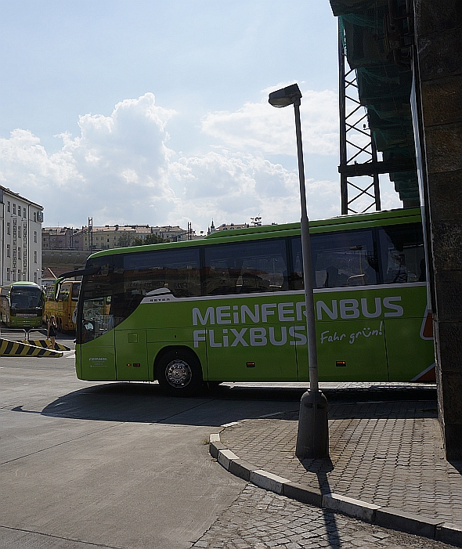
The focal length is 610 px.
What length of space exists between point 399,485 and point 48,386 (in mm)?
12101

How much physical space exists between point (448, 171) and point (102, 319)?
31.3ft

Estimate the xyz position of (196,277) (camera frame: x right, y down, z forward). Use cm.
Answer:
(-75, 7, 1345)

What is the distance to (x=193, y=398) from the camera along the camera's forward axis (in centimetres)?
1352

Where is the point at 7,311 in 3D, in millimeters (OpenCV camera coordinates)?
(-15972, 2629, 43438)

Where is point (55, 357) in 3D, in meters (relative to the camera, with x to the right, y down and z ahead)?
(-7.05, 3.34, 24.48)

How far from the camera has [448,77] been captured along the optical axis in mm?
7094

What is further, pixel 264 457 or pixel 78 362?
pixel 78 362

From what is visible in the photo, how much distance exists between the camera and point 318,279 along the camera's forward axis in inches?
484

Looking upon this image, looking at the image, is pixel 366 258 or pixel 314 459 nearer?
pixel 314 459

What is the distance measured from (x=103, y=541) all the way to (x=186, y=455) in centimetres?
316

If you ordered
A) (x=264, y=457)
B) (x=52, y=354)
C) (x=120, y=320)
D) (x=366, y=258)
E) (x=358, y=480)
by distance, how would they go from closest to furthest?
(x=358, y=480), (x=264, y=457), (x=366, y=258), (x=120, y=320), (x=52, y=354)

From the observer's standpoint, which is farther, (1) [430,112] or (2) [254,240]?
(2) [254,240]

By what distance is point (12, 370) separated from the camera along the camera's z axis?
19.8 m

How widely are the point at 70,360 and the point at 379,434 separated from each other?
17.3 m

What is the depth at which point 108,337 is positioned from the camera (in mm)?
14266

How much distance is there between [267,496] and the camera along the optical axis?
6.00 metres

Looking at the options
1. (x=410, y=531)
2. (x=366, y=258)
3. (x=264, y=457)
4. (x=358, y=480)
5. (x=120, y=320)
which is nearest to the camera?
(x=410, y=531)

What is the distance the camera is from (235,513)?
553 centimetres

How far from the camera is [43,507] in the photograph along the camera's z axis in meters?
5.81

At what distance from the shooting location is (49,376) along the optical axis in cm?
1847

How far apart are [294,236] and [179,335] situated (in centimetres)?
336

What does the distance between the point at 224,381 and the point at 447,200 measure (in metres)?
7.59
